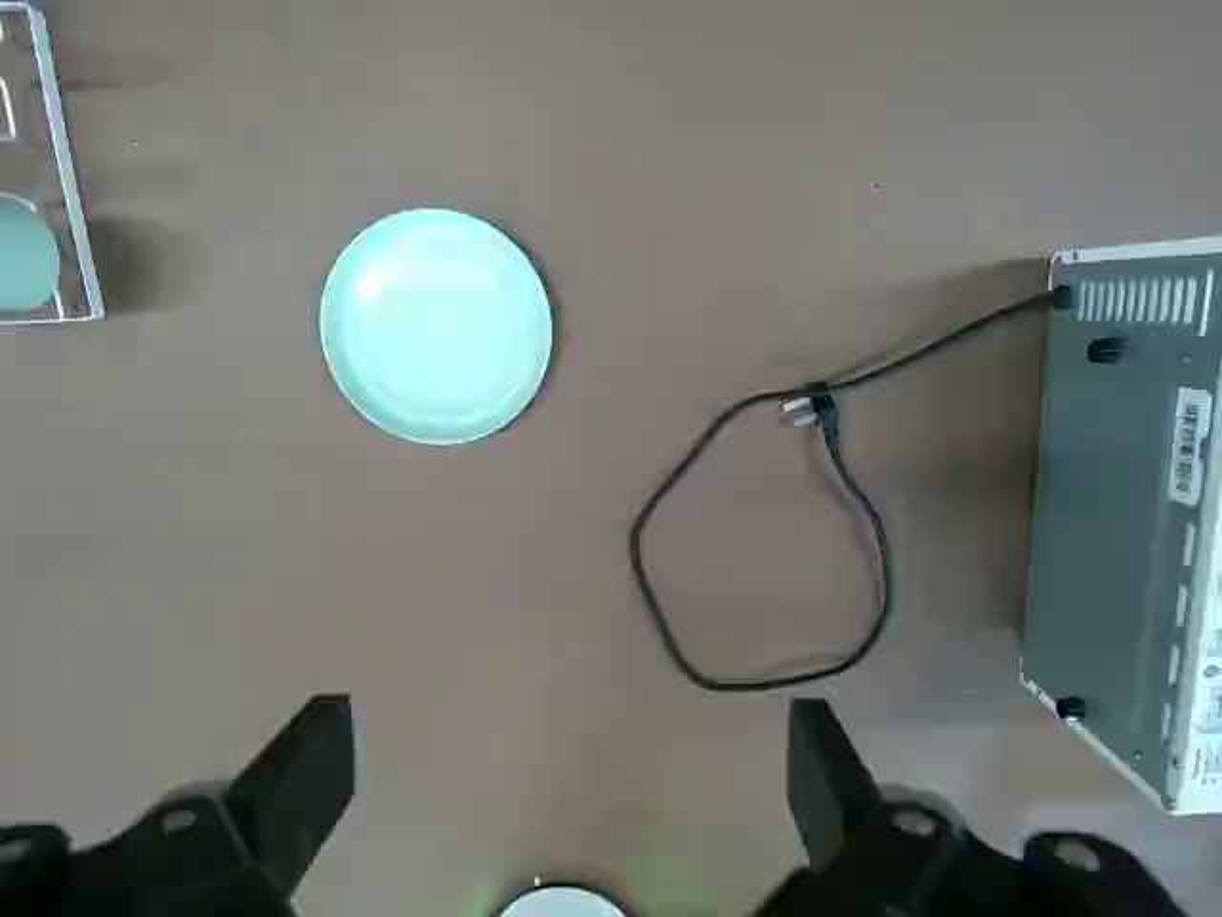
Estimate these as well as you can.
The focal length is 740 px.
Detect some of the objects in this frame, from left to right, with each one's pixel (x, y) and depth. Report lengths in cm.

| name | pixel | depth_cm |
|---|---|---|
| turquoise cup | [29, 253] | 50.5 |
| light turquoise plate | [436, 327] | 59.4 |
| black power cable | [814, 398] | 60.7 |
| gray metal box | [1123, 625] | 51.2 |

